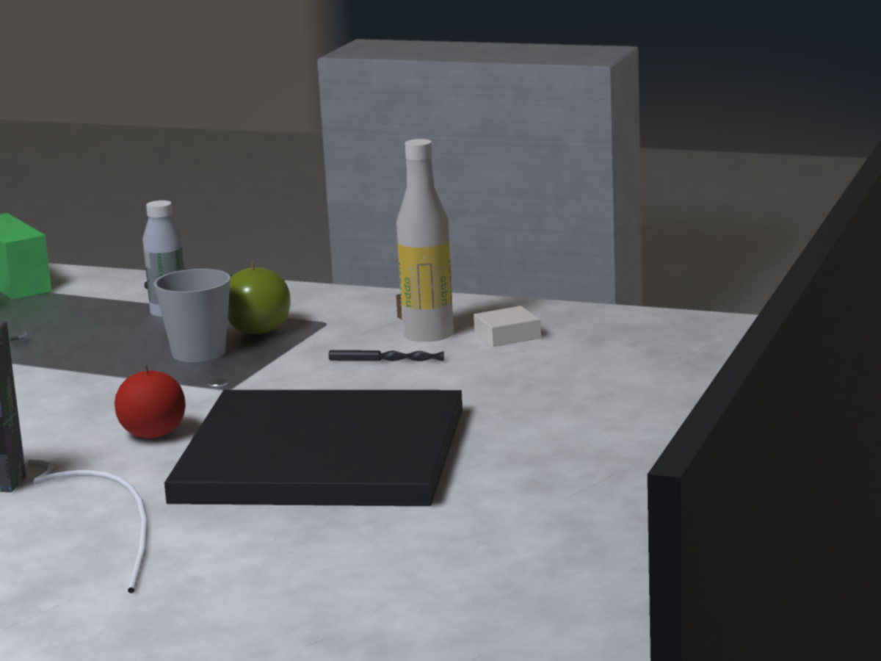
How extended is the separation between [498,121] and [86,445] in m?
2.43

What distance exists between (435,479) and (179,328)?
0.49 meters

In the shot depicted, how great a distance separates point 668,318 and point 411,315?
30.6 centimetres

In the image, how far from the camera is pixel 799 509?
5.076 ft

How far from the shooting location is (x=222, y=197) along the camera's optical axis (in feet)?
21.43

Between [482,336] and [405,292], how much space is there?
0.10 m

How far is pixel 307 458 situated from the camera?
199.6 centimetres

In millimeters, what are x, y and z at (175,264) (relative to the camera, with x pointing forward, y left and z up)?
(2489, 323, 80)

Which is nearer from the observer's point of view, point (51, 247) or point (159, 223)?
point (159, 223)

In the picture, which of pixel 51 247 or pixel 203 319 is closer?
pixel 203 319

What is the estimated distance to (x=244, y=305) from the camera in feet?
7.82

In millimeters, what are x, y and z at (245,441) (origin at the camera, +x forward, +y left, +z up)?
(2045, 195, -112)

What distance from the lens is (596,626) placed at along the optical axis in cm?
168.6

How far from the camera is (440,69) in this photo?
4.44 metres

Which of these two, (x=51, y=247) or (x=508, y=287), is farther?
(x=51, y=247)

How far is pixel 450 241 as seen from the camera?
4565 mm

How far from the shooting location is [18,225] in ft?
8.68

